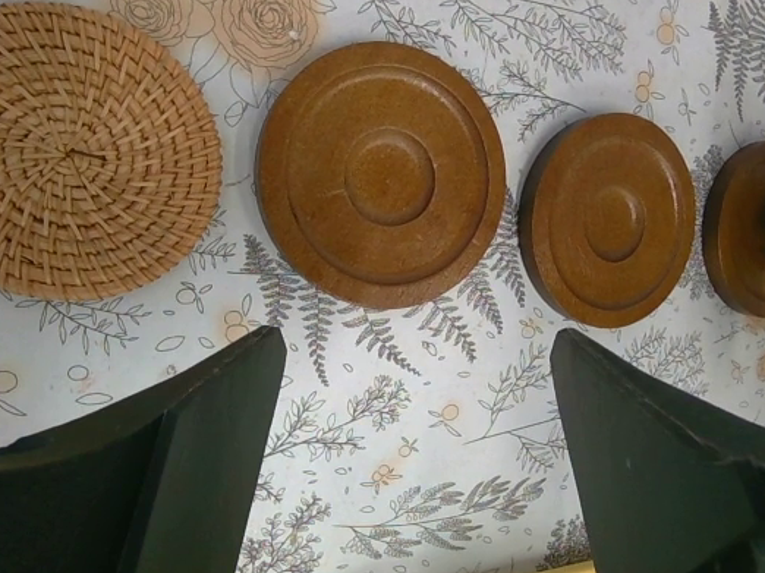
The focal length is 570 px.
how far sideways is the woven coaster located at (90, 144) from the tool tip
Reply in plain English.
Seen from the wrist camera, the woven coaster located at (90, 144) is offset from the fingertips by 11.2 cm to the left.
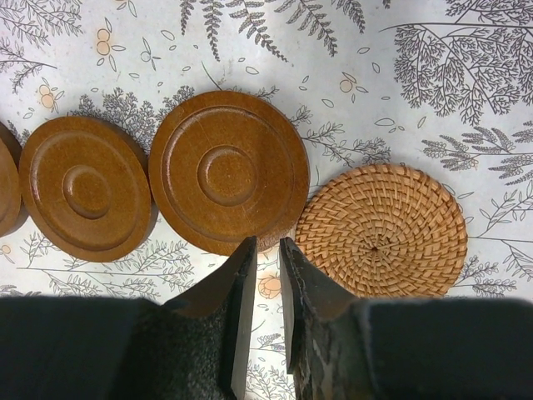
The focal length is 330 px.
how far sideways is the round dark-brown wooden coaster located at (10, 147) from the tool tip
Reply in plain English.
Seen from the wrist camera, the round dark-brown wooden coaster located at (10, 147) is offset from the fingertips by 19.5 cm to the left.
